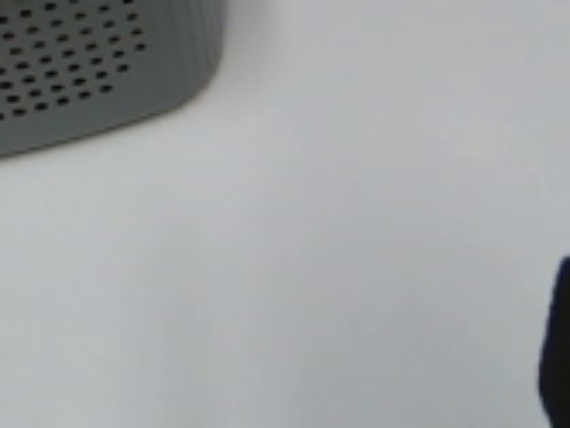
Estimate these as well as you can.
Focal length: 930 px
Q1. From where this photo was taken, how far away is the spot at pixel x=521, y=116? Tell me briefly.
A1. It's about 0.444 m away.

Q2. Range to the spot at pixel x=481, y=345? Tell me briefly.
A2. I'd say 0.389 m.

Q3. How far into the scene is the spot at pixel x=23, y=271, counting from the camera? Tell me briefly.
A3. Depth: 0.417 m.

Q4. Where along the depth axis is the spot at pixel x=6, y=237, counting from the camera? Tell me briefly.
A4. About 0.427 m from the camera.

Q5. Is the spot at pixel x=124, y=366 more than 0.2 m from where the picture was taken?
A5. yep

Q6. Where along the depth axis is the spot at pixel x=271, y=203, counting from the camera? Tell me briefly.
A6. Estimated at 0.428 m.

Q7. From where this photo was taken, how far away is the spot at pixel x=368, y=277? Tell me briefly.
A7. Approximately 0.407 m.

